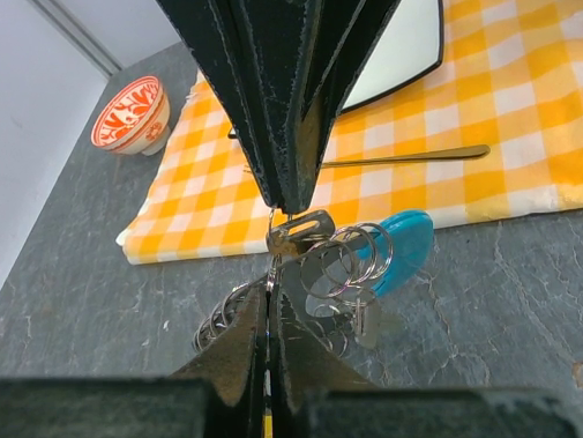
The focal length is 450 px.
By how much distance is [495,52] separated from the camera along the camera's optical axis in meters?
0.37

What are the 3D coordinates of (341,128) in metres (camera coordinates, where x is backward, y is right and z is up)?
(-0.416, 0.045, 0.081)

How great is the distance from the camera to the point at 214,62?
103 millimetres

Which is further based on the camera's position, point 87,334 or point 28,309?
point 28,309

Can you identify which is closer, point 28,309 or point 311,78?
point 311,78

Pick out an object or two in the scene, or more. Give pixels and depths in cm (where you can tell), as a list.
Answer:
- orange-checked cloth (523, 113): 32.7 cm
- keyring (344, 266)

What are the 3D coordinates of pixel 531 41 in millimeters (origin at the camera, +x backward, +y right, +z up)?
(-356, 183, 135)

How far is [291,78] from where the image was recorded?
0.329 ft

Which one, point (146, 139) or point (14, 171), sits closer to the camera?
point (146, 139)

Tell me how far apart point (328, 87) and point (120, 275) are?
1.332 ft

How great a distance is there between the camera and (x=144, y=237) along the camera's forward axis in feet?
1.53

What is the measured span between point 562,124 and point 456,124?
0.07 meters

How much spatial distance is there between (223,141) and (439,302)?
0.31 meters

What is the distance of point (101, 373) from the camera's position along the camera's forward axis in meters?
0.41

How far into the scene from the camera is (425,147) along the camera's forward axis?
35.7 centimetres

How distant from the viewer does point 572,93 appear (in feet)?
1.02

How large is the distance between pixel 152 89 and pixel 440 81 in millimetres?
359

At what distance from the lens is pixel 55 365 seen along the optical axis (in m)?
0.45
